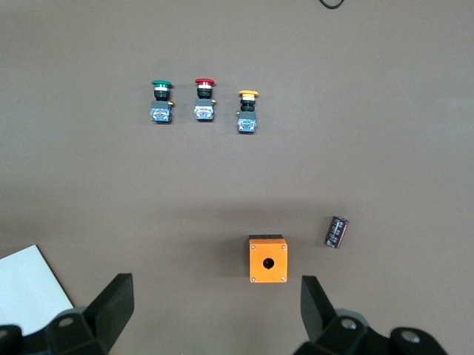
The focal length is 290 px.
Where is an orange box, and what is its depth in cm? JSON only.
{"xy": [267, 249], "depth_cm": 55.1}
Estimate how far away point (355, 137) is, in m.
0.591
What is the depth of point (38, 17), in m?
0.564
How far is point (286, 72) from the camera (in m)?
0.577
